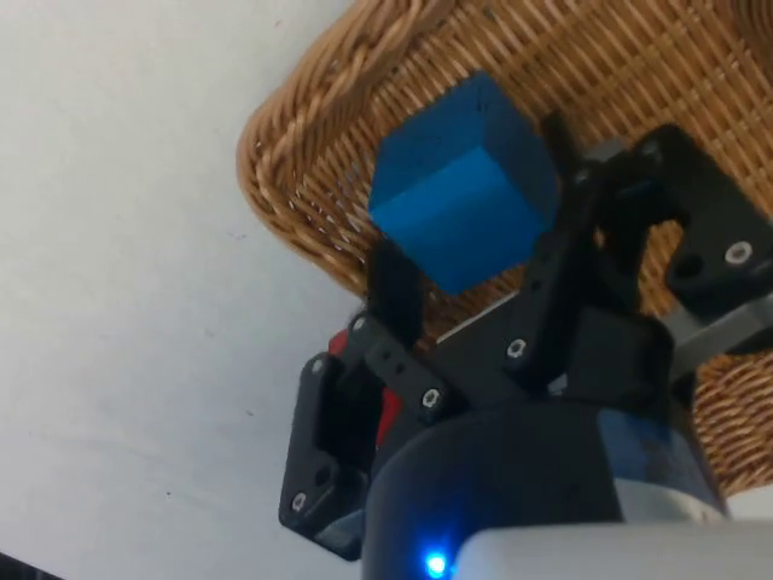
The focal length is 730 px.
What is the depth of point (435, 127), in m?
0.261
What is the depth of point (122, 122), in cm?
31.0
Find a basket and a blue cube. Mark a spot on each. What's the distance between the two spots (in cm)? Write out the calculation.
Basket: at (632, 67), depth: about 27.7 cm
Blue cube: at (465, 193), depth: about 23.8 cm
Gap across the image: about 8.5 cm
Depth gap = 27.7 - 23.8 = 3.9 cm
Straight-line distance = sqrt(gap across the image^2 + depth gap^2) = sqrt(8.5^2 + 3.9^2) = 9.4 cm
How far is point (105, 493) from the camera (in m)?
0.512
